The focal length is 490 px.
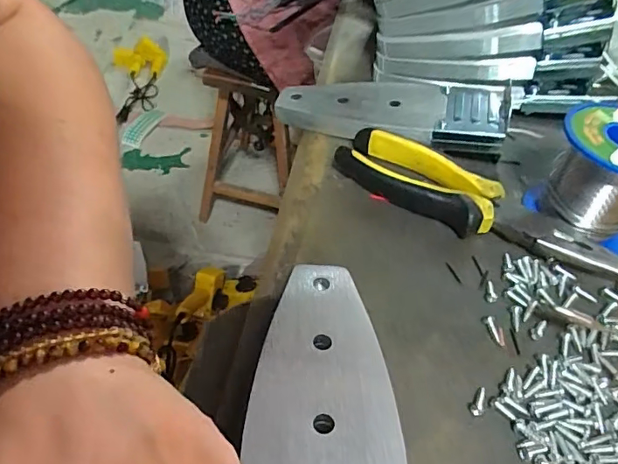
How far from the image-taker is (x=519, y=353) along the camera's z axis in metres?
0.24

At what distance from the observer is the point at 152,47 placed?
5.566 ft

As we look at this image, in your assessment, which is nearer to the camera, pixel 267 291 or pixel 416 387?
pixel 416 387

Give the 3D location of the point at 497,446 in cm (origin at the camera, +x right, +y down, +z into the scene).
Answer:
(8.1, 9.1, 20.5)

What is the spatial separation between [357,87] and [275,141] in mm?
1142

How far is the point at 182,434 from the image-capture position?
143mm

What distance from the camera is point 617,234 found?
0.29 meters

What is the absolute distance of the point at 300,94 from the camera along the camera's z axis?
0.37 m

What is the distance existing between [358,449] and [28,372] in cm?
11.6

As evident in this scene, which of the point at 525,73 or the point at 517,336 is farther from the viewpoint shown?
the point at 525,73

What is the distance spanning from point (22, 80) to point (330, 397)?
0.21 meters

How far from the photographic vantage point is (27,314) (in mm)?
170

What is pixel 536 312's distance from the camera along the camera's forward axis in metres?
0.25

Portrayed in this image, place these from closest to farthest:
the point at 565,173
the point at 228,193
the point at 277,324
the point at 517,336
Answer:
1. the point at 277,324
2. the point at 517,336
3. the point at 565,173
4. the point at 228,193

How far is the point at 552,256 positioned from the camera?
0.28 meters

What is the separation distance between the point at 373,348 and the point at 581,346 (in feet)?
0.36

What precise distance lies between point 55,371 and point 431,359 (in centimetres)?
16.0

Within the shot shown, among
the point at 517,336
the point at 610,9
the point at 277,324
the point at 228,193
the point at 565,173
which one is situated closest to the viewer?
the point at 277,324

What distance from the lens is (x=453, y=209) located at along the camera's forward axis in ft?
0.94

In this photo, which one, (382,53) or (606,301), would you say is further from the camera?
(382,53)

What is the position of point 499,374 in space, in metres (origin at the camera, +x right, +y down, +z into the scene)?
(0.090, 0.067, 0.228)

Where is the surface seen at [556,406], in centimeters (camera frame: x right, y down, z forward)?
(11.1, 7.8, 21.5)

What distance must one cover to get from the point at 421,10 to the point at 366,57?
0.282 feet
